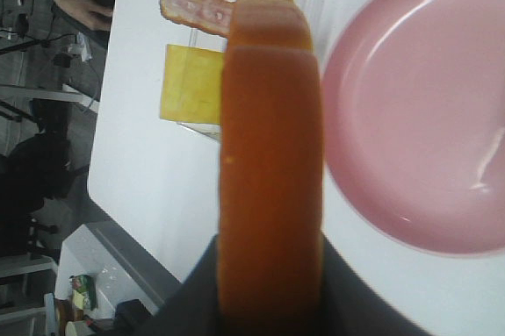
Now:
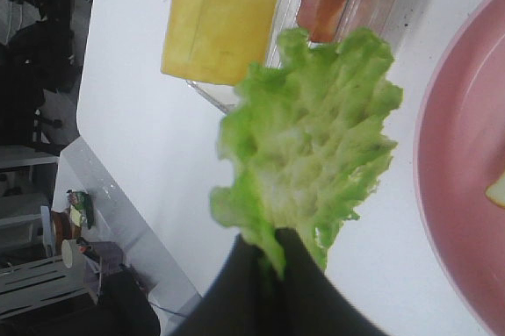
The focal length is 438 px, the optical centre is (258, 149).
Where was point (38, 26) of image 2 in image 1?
[37, 138]
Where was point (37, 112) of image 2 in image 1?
[33, 220]
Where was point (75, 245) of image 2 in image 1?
[81, 323]
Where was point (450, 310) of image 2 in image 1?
[360, 236]
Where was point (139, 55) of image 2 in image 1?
[139, 123]
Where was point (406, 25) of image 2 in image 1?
hidden
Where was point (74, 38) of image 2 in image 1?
[70, 146]
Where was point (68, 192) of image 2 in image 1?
[71, 278]
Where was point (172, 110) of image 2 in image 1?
[167, 157]
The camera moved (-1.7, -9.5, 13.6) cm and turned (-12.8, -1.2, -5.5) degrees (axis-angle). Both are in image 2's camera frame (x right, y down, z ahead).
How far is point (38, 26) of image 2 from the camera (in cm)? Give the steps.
In image 1: (37, 138)
Lens distortion: small
With the camera's turn undone = (37, 138) rotated by (12.8, 1.2, 5.5) degrees = (47, 17)
Shift in x = 47 - 38 = 9 px, too small to triangulate
Depth by eye ≈ 237.5 cm
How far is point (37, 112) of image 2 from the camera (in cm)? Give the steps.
In image 1: (33, 220)
Lens distortion: small
With the camera's turn undone = (33, 220) rotated by (12.8, 1.2, 5.5) degrees = (45, 100)
Shift in y = 100 - 112 = -12 px
Pixels from centre = 100 - 149 = -49 px
Depth = (focal length × move down - pixels from centre × move ahead) / shift = (438 × (-9.5) - (-49) × 13.6) / (-12) = (-4161 - (-666.4)) / (-12) = -3494.6 / (-12) = 291.2 cm
